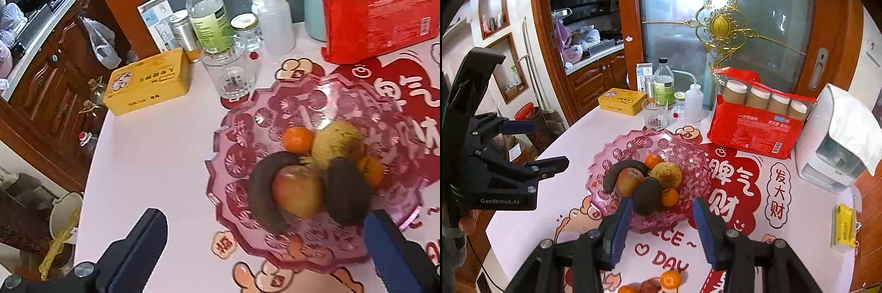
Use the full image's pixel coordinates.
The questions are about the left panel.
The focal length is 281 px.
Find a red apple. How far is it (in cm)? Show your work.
Position in the image: (297, 194)
Opposite edges: (297, 165), (297, 217)
Apparent span = 217 - 165 = 52 px
Real span ≈ 6.3 cm
Depth = focal length * real span / apparent span = 281 * 6.3 / 52 = 34.0 cm
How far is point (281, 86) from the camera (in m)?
0.412
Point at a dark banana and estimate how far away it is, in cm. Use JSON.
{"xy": [260, 194], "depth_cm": 33.2}
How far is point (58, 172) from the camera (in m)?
1.040
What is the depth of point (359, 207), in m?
0.297
